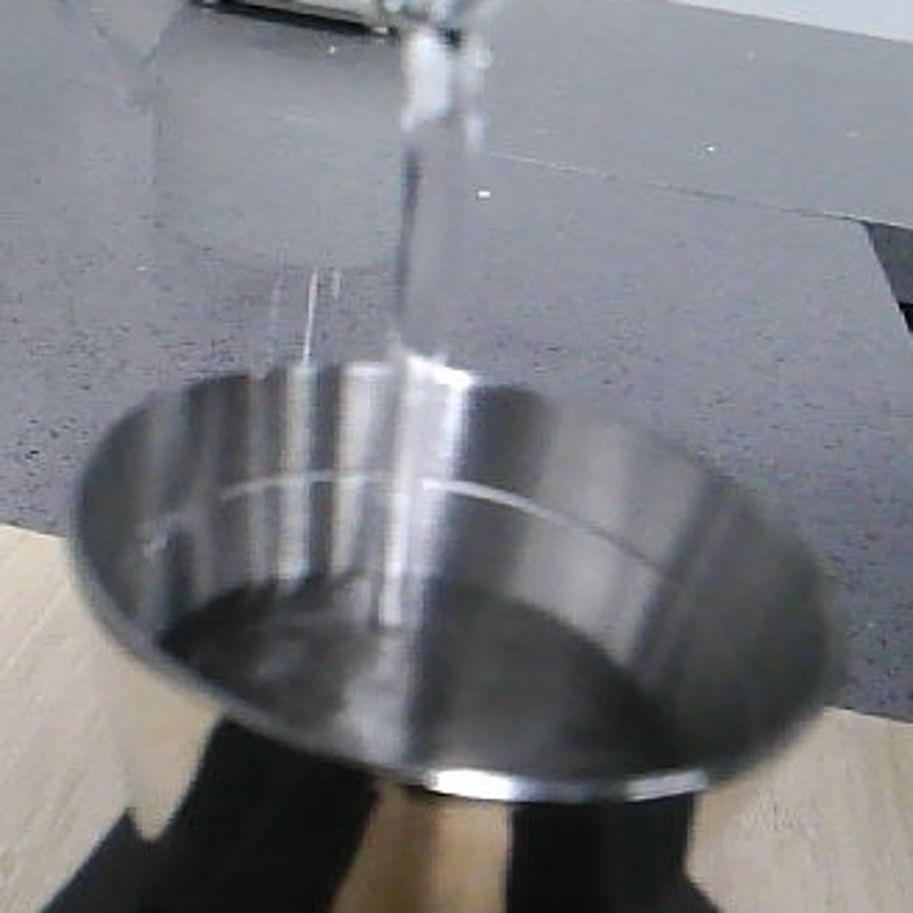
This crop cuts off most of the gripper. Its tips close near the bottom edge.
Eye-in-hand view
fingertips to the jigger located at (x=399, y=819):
5.3 cm.
